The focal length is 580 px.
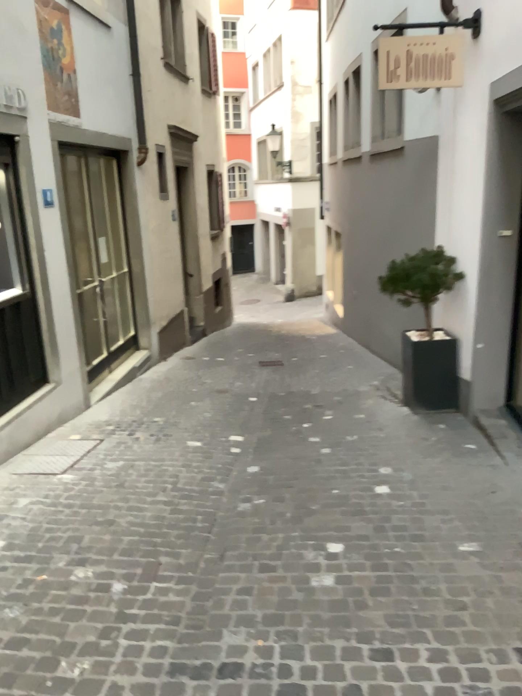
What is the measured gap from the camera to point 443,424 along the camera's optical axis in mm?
4969

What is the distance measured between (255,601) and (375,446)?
2182mm

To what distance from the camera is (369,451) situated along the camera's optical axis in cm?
441

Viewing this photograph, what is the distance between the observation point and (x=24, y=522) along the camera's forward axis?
3350mm

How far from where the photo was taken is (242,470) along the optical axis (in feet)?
13.5

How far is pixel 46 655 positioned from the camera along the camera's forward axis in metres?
2.25

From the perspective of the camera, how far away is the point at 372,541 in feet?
9.93

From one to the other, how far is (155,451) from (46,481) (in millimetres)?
860

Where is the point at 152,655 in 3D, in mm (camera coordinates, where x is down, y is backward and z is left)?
(1193, -2244, 424)

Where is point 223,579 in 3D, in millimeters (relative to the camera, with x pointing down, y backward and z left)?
(1103, -2752, 185)

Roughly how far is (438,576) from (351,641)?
617 millimetres

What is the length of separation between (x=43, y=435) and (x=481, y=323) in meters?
3.78

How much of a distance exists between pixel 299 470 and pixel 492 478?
1.27m

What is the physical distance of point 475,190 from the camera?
466 cm

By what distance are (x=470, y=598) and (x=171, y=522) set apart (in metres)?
1.65

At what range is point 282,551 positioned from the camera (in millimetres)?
2975

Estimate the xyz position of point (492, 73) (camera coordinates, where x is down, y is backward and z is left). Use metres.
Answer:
(-1.98, -4.23, -1.67)

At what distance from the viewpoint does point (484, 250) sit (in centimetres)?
458
